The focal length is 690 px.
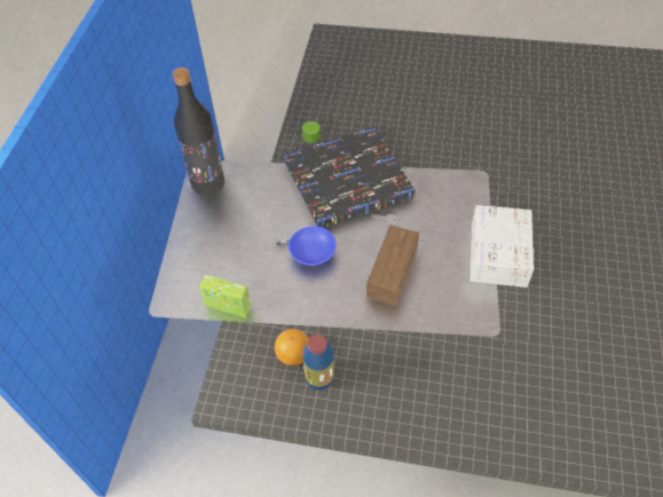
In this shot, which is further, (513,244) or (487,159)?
(487,159)

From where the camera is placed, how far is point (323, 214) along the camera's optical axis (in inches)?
55.59

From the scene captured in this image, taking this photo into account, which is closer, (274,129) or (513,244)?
(513,244)

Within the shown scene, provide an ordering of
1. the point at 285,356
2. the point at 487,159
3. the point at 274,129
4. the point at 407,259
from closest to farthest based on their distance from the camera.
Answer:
1. the point at 285,356
2. the point at 407,259
3. the point at 487,159
4. the point at 274,129

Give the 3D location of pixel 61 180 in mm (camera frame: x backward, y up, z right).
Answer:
(-1304, 131, -520)

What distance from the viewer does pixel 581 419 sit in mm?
1166

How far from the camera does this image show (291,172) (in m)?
1.501

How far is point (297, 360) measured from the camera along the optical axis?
1201mm

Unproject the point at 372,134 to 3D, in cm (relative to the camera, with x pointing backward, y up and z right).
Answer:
(-154.8, 25.6, 9.3)

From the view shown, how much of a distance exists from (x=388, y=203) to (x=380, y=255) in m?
0.175

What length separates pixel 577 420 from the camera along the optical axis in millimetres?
1165

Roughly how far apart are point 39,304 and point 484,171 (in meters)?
0.956

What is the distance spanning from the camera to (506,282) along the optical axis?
1.322 metres

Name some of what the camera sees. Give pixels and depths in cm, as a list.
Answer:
- box (348, 178): 147.1 cm
- cylinder (310, 132): 155.5 cm
- block (392, 265): 129.8 cm
- bottle (318, 363): 113.3 cm

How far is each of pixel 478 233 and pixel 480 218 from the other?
1.49 inches

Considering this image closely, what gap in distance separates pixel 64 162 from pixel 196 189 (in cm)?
28.3

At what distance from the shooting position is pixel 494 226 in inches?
52.80

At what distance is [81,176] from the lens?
138.2 cm
